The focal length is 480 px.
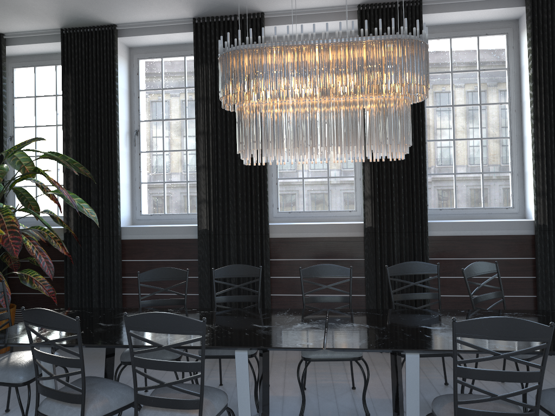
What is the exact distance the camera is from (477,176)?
15.9ft

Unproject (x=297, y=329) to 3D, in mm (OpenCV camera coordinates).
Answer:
(116, 827, 2818)

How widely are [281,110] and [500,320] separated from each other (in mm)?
1574

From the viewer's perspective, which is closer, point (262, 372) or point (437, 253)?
point (262, 372)

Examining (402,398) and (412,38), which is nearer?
(412,38)

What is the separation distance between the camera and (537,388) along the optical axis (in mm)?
2046

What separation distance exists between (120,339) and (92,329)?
1.16 feet

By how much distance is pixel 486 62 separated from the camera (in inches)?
191

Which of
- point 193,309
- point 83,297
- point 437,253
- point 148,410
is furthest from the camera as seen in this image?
point 83,297

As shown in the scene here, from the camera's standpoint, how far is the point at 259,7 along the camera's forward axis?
4614 millimetres

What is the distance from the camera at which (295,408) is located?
3.35 meters

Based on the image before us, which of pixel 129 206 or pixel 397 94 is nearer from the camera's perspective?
pixel 397 94

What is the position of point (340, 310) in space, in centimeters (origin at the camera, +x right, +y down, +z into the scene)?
(43, 83, 327)

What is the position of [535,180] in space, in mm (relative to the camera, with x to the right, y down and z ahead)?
(2335, -73, 4342)

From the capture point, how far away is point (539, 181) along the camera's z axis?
4353 mm

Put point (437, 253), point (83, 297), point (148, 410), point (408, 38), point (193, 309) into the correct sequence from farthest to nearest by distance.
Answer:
point (83, 297), point (437, 253), point (193, 309), point (408, 38), point (148, 410)

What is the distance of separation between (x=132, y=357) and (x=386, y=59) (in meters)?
2.04

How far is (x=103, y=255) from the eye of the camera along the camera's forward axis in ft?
16.3

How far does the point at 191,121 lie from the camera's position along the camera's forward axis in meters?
5.28

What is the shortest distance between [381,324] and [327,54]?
162 centimetres

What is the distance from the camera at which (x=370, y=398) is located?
348cm

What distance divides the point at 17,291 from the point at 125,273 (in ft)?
4.11

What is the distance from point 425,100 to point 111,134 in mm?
3252
